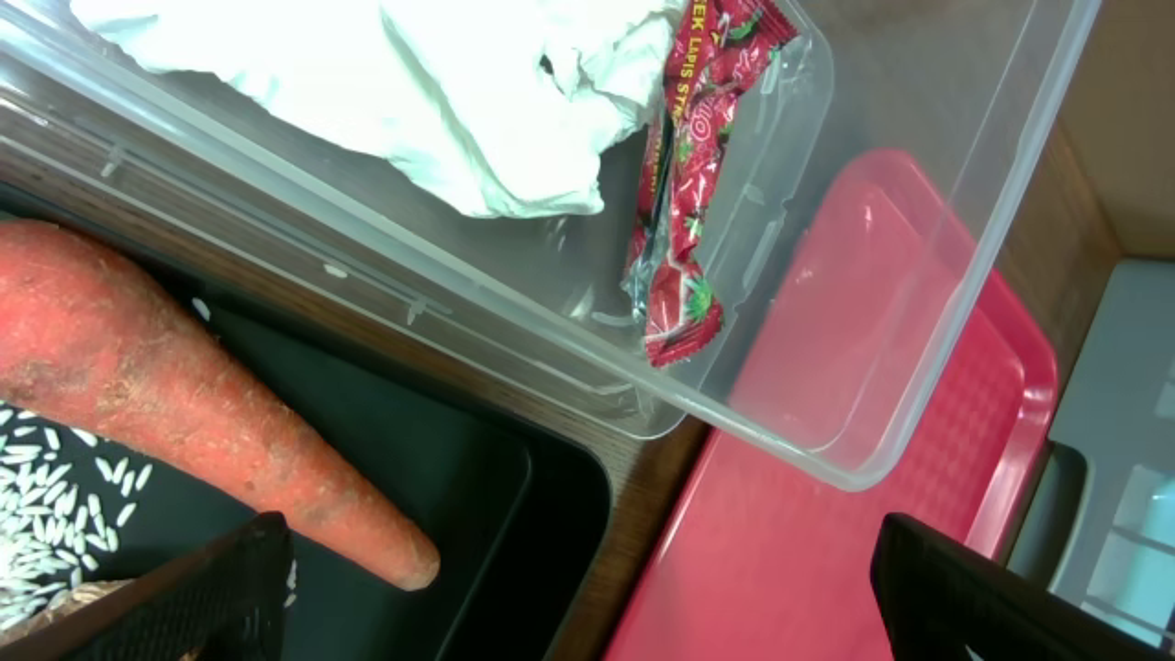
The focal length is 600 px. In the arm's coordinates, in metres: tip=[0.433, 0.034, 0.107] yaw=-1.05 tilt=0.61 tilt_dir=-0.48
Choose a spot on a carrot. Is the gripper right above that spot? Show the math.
Carrot: pixel (204, 441)
Spot straight below the gripper: (408, 392)
Offset right in the image ≈ -0.055 m
Offset up in the image ≈ 0.000 m
Image right, in the arm's axes = (cos(yaw), sin(yaw)) = (cos(-1.05), sin(-1.05)) = (0.498, -0.867)
Image up, in the arm's axes = (-sin(yaw), cos(yaw)) = (0.867, 0.498)
Move = offset right * image right + offset up * image up = -0.055 * (0.498, -0.867) + 0.000 * (0.867, 0.498) = (-0.027, 0.048) m
Goal = tip + move = (0.433, 0.034) + (-0.027, 0.048) = (0.406, 0.082) m
Distance to move = sqrt((-0.027)^2 + 0.048^2) = 0.055 m
Lined up (within 0.02 m)? 0.055 >= 0.02, so no
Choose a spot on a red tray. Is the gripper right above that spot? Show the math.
Red tray: pixel (779, 535)
Spot straight below the gripper: (408, 392)
Offset right in the image ≈ 0.185 m
Offset up in the image ≈ -0.097 m
Image right, in the arm's axes = (cos(yaw), sin(yaw)) = (cos(-1.05), sin(-1.05)) = (0.498, -0.867)
Image up, in the arm's axes = (-sin(yaw), cos(yaw)) = (0.867, 0.498)
Move = offset right * image right + offset up * image up = 0.185 * (0.498, -0.867) + (-0.097) * (0.867, 0.498) = (0.008, -0.209) m
Goal = tip + move = (0.433, 0.034) + (0.008, -0.209) = (0.441, -0.175) m
Distance to move = sqrt(0.008^2 + (-0.209)^2) = 0.209 m
Lined up (within 0.02 m)? 0.209 >= 0.02, so no
